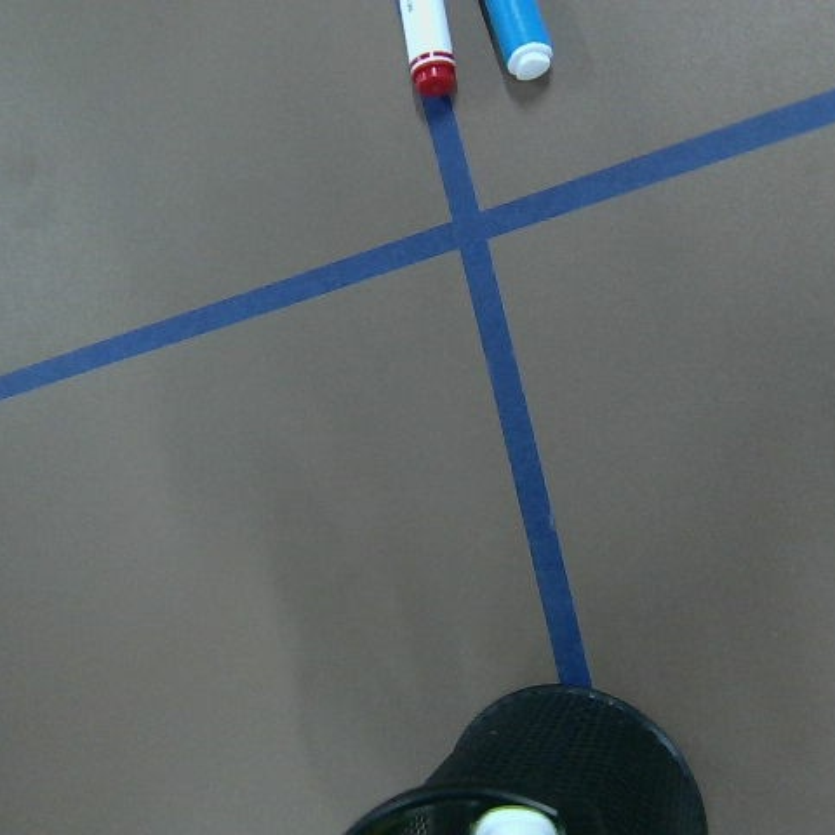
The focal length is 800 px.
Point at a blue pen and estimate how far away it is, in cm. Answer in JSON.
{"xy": [522, 35], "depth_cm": 25.9}
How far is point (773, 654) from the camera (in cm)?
23.7
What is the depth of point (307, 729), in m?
0.281
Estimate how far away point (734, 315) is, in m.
0.246
